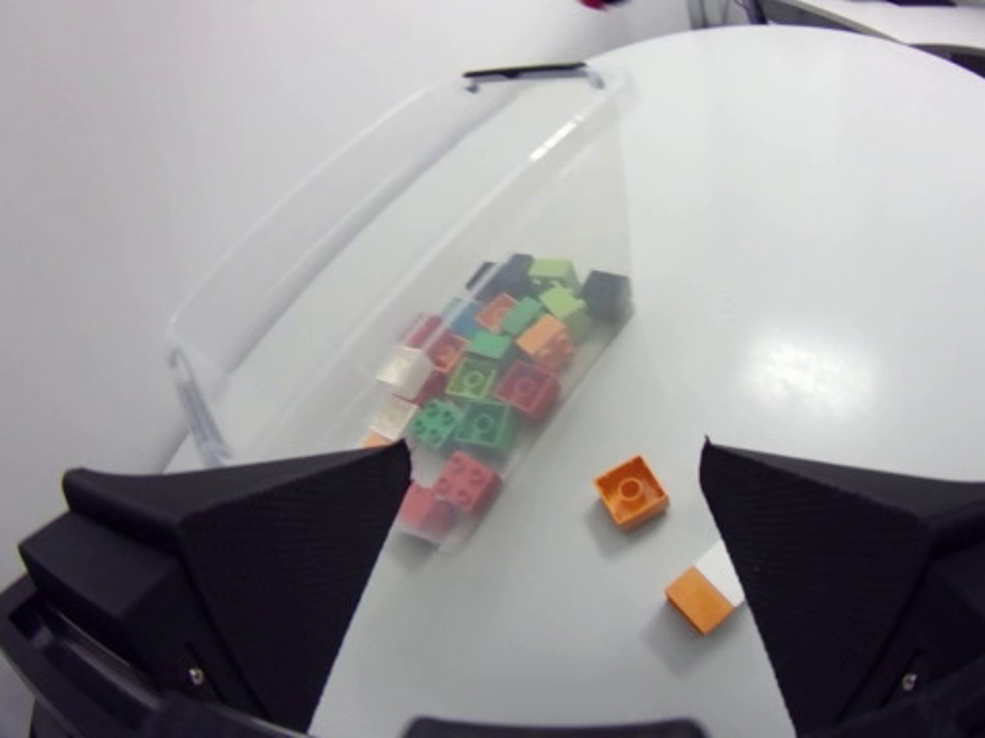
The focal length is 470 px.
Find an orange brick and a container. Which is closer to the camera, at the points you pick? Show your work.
Orange brick: pixel (631, 493), depth ≈ 25.3 cm
Container: pixel (327, 226), depth ≈ 29.0 cm
Compare the depths: 25.3 < 29.0
Answer: orange brick
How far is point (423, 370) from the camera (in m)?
0.190
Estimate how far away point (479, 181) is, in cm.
37.6
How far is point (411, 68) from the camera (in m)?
0.563
